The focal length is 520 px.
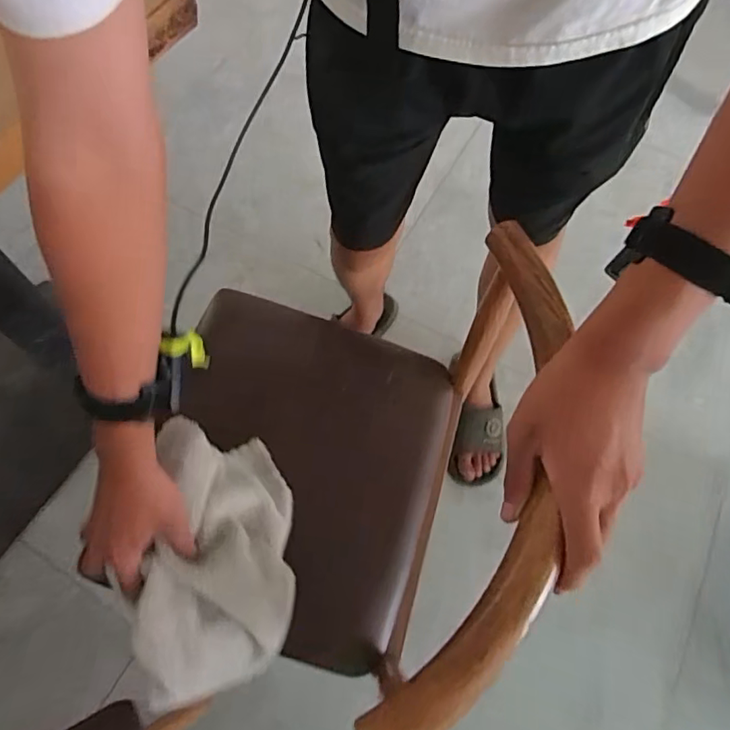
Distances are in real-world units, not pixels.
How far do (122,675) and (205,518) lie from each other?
0.558m

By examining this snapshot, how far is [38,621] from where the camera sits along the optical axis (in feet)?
2.916

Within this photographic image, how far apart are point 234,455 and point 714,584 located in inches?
34.80

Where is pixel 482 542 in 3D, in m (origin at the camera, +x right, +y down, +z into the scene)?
(0.200, 0.305, 0.963)

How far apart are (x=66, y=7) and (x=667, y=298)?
0.346m

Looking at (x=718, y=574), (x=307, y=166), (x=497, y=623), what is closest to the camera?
(x=497, y=623)

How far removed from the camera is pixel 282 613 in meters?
0.516

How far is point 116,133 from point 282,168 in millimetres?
1014

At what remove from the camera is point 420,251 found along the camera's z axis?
3.911 ft

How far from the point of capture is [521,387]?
3.664 ft

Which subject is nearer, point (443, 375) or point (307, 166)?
point (443, 375)

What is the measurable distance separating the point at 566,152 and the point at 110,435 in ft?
1.660

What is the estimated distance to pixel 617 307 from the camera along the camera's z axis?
13.24 inches

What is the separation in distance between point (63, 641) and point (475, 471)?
0.777 meters

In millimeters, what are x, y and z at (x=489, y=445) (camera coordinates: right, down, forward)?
(228, 146, 1017)

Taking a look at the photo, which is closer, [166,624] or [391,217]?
[166,624]

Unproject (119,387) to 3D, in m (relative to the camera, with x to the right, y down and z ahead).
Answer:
(-0.180, 0.015, 0.371)

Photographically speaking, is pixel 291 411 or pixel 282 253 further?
pixel 282 253

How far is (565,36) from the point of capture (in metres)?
0.444

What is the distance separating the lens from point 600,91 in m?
0.483

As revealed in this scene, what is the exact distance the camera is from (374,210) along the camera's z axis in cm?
59.6

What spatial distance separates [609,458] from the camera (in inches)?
13.11

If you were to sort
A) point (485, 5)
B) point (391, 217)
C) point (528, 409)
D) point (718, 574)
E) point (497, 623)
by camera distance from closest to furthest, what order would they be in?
point (497, 623) → point (528, 409) → point (485, 5) → point (391, 217) → point (718, 574)
